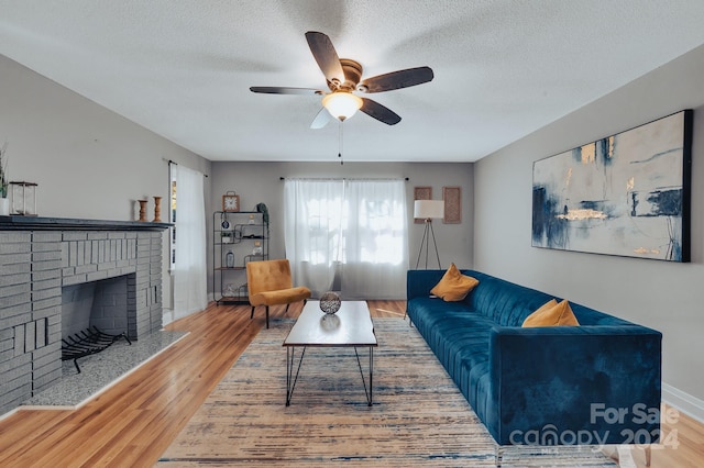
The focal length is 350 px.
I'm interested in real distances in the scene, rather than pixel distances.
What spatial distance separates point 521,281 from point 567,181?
4.82 feet

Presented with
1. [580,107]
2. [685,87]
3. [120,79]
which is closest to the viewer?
[685,87]

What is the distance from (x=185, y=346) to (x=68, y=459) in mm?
1752

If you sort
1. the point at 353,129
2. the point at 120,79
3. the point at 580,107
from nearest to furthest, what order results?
the point at 120,79
the point at 580,107
the point at 353,129

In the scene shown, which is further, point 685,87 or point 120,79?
point 120,79

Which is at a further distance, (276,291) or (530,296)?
(276,291)

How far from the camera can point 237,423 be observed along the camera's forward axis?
2164 millimetres

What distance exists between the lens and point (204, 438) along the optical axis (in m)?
2.00

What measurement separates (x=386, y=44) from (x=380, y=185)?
12.4 feet

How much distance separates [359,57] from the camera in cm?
232

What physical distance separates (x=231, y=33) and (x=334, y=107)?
0.73 m

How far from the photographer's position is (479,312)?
11.4 ft

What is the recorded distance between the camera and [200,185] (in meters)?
5.34

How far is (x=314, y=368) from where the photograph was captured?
3.02 m

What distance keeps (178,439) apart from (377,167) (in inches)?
191

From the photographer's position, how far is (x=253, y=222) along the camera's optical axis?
5891 millimetres

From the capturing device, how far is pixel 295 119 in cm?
364

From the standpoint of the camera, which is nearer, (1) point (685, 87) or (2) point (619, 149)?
(1) point (685, 87)

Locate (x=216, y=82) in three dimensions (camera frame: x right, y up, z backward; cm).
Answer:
(-107, 119, -275)

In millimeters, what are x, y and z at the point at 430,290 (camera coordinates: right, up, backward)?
(965, -695, -4277)

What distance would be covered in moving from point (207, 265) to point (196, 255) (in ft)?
2.58

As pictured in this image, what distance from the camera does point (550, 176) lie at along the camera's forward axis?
3.69m

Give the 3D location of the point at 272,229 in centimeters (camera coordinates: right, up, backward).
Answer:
(-136, 8, -596)
